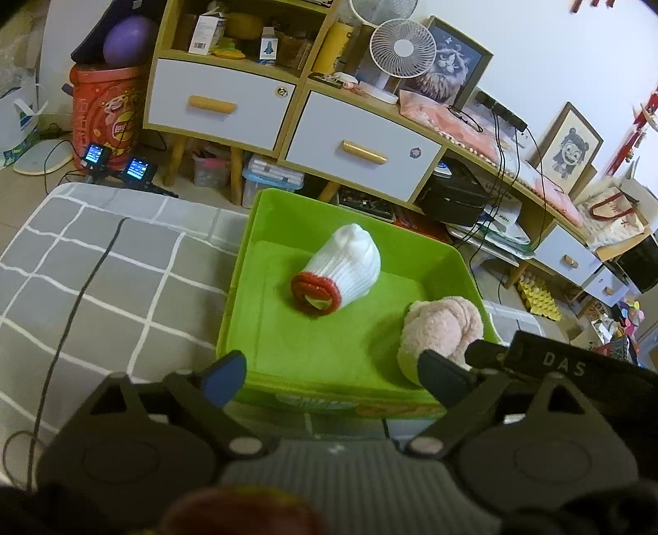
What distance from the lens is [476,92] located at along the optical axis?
0.825 m

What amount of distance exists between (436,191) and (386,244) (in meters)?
0.521

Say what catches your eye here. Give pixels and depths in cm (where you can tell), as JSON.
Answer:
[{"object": "rolled pink fluffy towel", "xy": [442, 325], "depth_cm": 25.2}, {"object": "red cuff", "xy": [332, 289], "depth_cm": 25.5}, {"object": "green bin", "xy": [247, 264]}]

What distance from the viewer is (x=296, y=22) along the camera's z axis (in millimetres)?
605

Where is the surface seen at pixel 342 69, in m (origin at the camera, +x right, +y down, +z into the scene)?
(0.019, -0.641, 0.758)

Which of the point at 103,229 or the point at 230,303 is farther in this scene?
the point at 103,229

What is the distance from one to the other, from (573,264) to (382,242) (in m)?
1.151

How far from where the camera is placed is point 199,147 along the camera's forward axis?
0.780m

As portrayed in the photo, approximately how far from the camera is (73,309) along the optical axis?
0.185 metres

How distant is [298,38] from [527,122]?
0.880 meters

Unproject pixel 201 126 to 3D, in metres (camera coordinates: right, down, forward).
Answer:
(-0.343, -0.400, 0.652)

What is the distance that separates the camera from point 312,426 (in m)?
0.217

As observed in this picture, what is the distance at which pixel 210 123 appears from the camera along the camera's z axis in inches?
25.56

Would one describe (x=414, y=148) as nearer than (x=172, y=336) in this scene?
No

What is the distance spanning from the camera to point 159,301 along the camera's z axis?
0.764 feet

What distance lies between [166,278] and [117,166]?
2.627ft

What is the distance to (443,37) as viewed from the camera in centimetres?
69.4

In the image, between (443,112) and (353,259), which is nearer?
(353,259)
